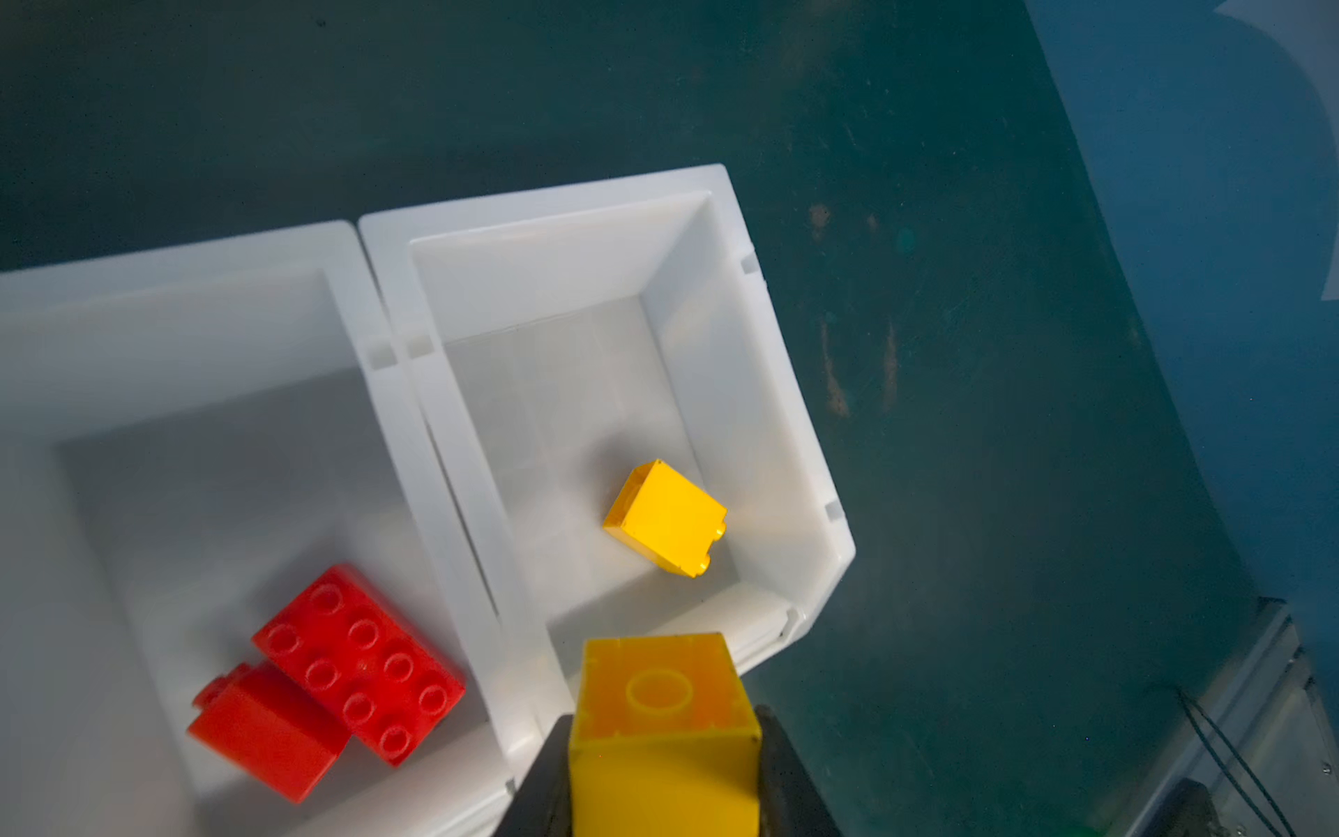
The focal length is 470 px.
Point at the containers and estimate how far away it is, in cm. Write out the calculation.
Position in the image: (551, 203)
Edge pixels: (459, 476), (790, 363)
Apparent span = √((790 − 459)² + (476 − 363)²) = 350 px
True span ≈ 11.5 cm
Depth = focal length × true span ÷ apparent span = 470 × 11.5 ÷ 350 = 15.4 cm
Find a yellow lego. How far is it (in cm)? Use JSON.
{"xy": [660, 689], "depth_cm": 8.6}
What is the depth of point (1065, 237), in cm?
36.6
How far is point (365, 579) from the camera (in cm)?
18.1
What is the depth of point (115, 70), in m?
0.171
